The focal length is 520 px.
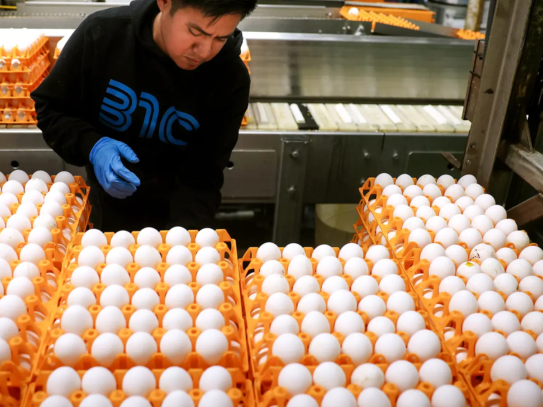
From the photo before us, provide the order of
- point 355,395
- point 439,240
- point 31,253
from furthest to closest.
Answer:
1. point 439,240
2. point 31,253
3. point 355,395

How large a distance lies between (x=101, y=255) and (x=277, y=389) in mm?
572

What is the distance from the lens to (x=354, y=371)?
3.55ft

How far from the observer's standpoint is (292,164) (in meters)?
2.61

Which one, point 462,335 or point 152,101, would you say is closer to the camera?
point 462,335

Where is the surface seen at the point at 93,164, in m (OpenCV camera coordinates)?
(-0.59, -0.13, 1.68)

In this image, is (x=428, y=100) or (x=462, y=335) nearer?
(x=462, y=335)

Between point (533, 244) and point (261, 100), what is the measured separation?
70.3 inches

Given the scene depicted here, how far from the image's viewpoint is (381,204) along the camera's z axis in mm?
1754

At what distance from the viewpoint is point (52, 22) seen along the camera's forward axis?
10.4 feet

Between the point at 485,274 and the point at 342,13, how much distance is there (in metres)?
3.37

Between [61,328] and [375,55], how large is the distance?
2284mm

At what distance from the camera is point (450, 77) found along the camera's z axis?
299 cm

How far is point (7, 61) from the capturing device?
2.24m

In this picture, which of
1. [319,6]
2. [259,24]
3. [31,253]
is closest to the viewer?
[31,253]

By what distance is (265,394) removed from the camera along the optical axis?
1.03 meters

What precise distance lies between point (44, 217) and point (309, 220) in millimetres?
2413

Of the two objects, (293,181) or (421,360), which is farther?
(293,181)

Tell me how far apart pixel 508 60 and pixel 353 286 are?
0.98 metres

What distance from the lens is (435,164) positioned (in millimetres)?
2714

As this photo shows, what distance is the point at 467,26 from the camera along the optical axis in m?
5.86

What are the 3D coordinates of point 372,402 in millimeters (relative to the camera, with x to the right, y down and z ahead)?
(184, 368, 996)

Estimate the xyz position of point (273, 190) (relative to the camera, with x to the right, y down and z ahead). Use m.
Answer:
(0.01, -0.07, 2.72)
